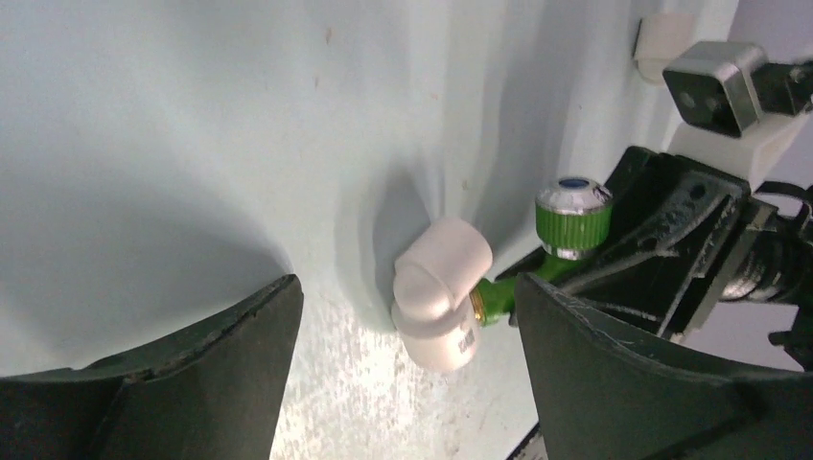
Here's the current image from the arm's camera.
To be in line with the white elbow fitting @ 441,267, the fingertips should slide 1.6 cm right.
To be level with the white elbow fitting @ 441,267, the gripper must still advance 1.7 cm.
